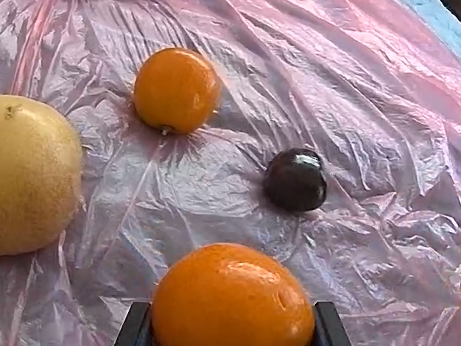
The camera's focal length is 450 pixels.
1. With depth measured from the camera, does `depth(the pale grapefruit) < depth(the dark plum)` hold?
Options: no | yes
yes
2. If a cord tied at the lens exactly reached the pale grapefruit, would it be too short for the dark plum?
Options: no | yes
yes
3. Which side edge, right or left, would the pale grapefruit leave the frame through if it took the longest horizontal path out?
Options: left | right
right
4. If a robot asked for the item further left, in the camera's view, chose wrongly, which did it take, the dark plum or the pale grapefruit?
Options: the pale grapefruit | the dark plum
the dark plum
